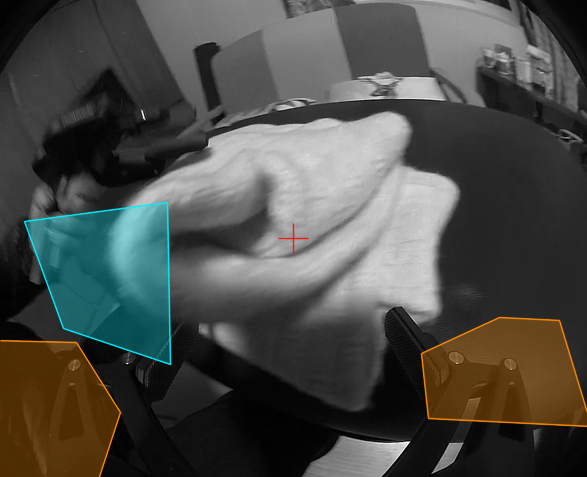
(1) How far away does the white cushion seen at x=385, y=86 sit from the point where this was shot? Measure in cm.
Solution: 65.5 cm
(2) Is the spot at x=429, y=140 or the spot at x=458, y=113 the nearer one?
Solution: The spot at x=429, y=140
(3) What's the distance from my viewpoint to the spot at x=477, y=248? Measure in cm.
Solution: 12.1 cm
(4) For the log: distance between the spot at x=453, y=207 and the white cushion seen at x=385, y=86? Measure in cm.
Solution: 80.5 cm
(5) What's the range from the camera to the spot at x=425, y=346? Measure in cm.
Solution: 6.9 cm
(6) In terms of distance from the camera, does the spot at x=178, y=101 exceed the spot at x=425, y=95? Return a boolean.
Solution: True
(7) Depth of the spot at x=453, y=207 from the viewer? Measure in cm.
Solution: 14.9 cm
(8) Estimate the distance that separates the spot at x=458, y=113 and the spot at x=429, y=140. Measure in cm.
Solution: 15.2 cm
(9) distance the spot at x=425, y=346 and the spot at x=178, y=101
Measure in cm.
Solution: 191.8 cm
